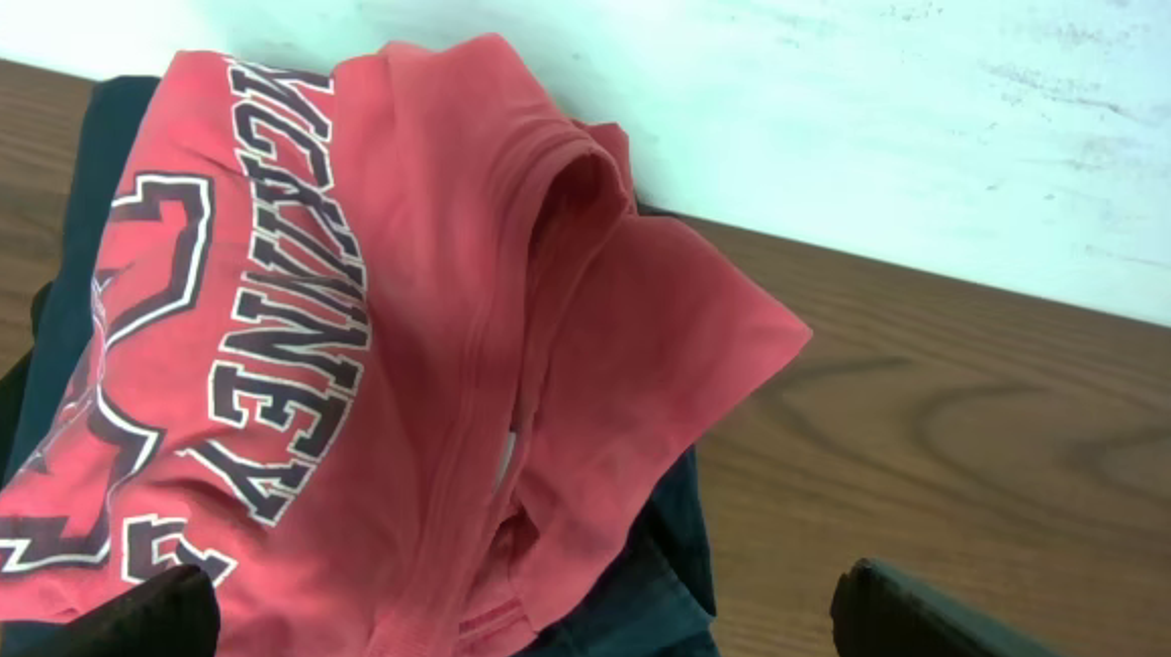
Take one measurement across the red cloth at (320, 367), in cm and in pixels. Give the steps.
Actual size: about 20.4 cm
Edges: (98, 268), (638, 510)
Size in the image = sqrt((638 - 98)^2 + (510 - 268)^2) = 592 px
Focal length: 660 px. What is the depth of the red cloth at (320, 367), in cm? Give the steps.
Depth = focal length * actual size / size in the image = 660 * 20.4 / 592 = 22.7 cm
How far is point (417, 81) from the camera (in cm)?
22.6
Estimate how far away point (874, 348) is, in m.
0.393
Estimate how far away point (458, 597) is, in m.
0.202
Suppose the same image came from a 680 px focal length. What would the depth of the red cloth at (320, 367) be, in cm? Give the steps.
Depth = focal length * actual size / size in the image = 680 * 20.4 / 592 = 23.4 cm
